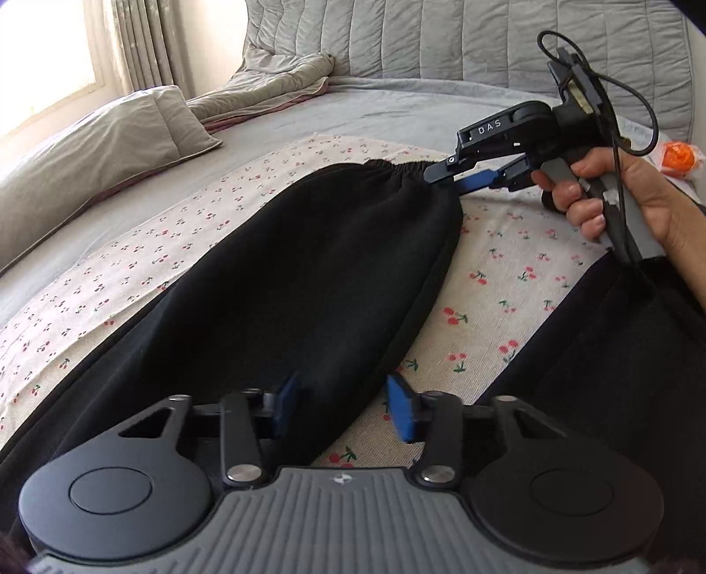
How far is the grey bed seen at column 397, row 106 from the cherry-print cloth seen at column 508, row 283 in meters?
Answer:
around 0.680 m
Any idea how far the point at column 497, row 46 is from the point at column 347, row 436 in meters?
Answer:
around 0.987 m
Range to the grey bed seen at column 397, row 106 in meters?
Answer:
around 0.703 m
